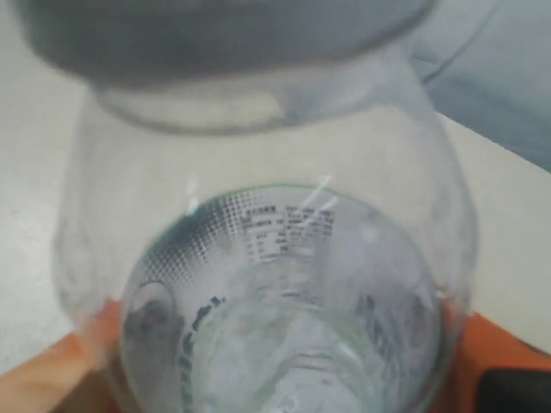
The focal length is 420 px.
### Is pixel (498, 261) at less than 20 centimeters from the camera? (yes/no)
No.

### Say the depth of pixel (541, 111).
44.6 centimeters.

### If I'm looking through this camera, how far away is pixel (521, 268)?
36.0 centimeters.

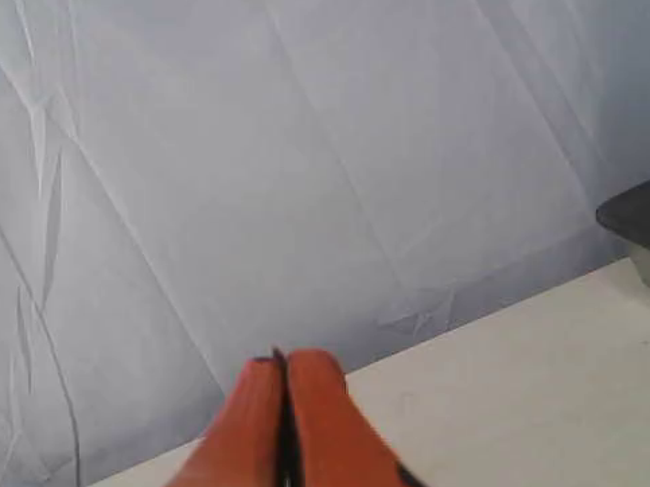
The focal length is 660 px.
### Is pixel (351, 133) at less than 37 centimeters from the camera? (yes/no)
No.

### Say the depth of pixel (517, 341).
63.0 centimeters.

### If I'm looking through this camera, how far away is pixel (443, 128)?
68.9 centimeters.

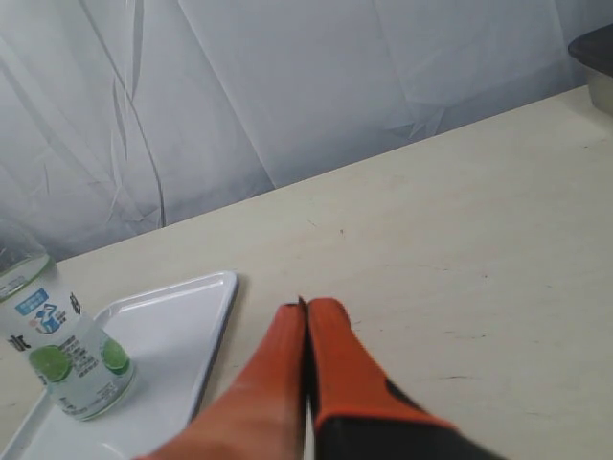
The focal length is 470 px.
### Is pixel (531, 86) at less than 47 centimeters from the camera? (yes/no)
No.

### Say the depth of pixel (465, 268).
41.0 centimeters.

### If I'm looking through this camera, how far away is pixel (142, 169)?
78.4 centimeters.

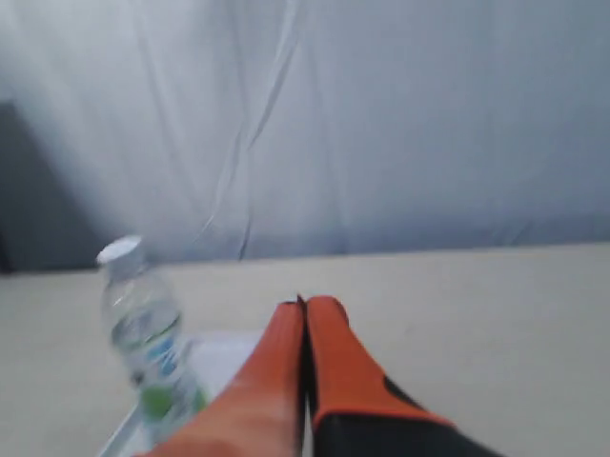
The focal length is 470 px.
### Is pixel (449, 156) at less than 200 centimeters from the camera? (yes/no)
Yes.

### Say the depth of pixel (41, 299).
86.5 centimeters.

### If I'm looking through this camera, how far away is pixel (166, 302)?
47.9 centimeters.

